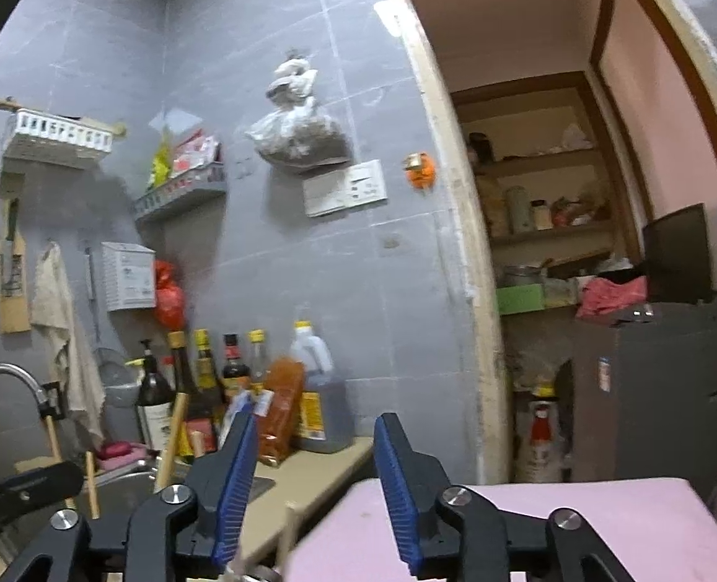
Is the gap between the camera and the spot at (600, 394) smaller than 2000 mm?
yes
Estimate the extra distance from the camera to the spot at (129, 376) compared with the spot at (481, 466). (Unit: mm)
106 mm
Tell me if the spot at (294, 191) is nearer to the camera than 1000 mm.
yes
